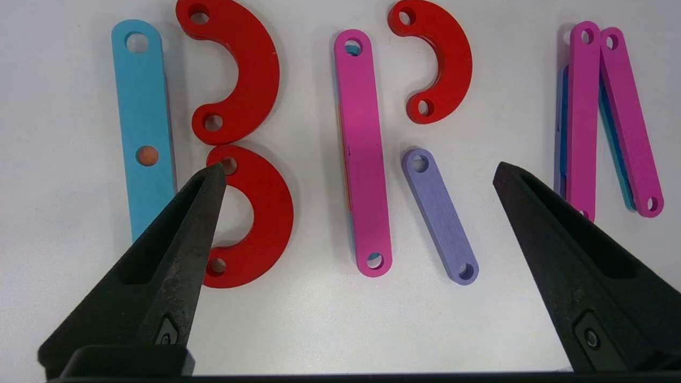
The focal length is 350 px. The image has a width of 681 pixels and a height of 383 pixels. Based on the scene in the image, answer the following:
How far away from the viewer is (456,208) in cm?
21.2

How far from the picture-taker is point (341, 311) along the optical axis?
197 millimetres

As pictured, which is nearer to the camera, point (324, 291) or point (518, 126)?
point (324, 291)

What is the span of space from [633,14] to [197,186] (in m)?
0.303

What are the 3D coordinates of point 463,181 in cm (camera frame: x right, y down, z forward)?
(7.5, -0.6, 21.2)

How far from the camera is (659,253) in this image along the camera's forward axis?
10.02 inches

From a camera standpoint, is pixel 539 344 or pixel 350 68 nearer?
pixel 350 68

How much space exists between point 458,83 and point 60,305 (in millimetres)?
235

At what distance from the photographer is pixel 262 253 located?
0.578 ft

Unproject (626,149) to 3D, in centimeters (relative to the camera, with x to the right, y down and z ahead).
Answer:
(18.9, -2.8, 22.9)

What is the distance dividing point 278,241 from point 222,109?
0.233 ft

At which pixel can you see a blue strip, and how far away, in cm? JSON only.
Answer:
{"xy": [141, 126], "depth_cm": 15.5}

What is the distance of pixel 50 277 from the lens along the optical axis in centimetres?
16.0

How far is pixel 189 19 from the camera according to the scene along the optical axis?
160 mm

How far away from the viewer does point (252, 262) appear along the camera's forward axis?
0.175 m

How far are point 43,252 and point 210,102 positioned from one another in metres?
0.105

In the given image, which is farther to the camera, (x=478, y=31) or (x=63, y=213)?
(x=478, y=31)

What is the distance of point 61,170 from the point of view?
15.9cm
